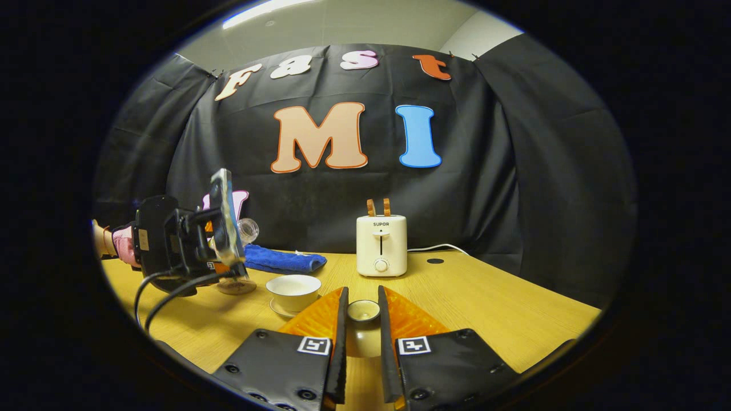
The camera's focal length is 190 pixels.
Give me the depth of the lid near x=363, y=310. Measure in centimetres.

11.3 cm

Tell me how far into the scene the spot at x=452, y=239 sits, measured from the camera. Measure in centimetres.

64.6 cm

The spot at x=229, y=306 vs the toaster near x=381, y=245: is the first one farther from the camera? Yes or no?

No

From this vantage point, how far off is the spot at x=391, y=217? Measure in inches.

16.9 in

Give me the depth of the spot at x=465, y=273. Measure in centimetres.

39.5 cm

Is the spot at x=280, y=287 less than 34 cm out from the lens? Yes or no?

Yes

